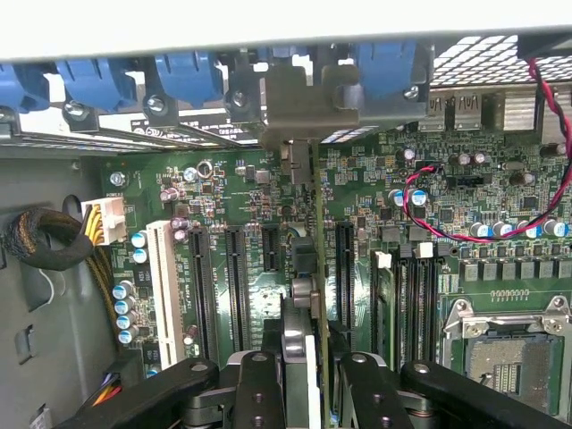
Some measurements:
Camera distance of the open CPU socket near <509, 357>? Roughly 20.5 cm.
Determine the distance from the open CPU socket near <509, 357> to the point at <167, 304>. Roughly 20.1 cm.
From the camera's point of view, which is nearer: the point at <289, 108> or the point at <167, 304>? The point at <289, 108>.
